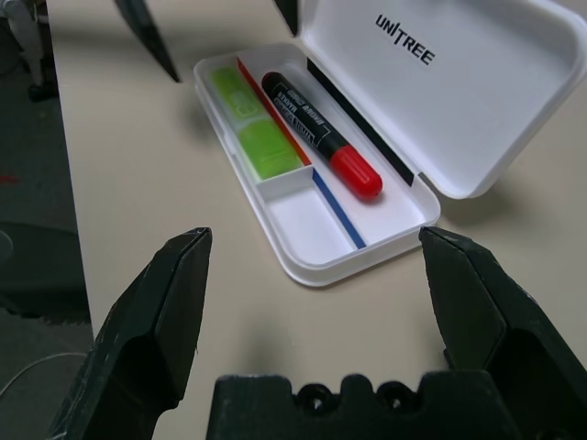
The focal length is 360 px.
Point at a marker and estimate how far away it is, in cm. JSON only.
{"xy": [349, 165], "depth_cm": 20.1}
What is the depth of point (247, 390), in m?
0.061
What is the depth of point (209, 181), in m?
0.211
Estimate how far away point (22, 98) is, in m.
1.553
